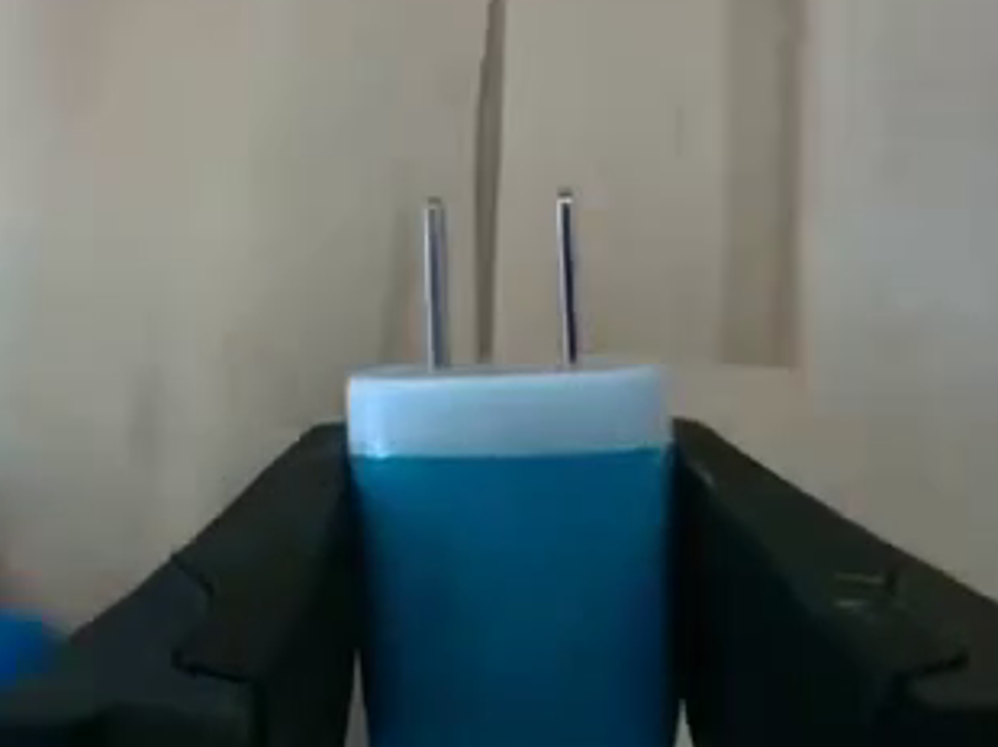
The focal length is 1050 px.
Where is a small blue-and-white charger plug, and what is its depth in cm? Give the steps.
Location: (513, 558)
Endpoints: (360, 493), (668, 485)
Size in the image = sqrt((668 - 360)^2 + (493 - 485)^2) = 308 px
Actual size: about 2.6 cm
Distance = focal length * actual size / size in the image = 1050 * 2.6 / 308 = 8.9 cm
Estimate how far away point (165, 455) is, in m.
0.165
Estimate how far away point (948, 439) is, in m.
0.137
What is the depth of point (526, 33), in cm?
15.4
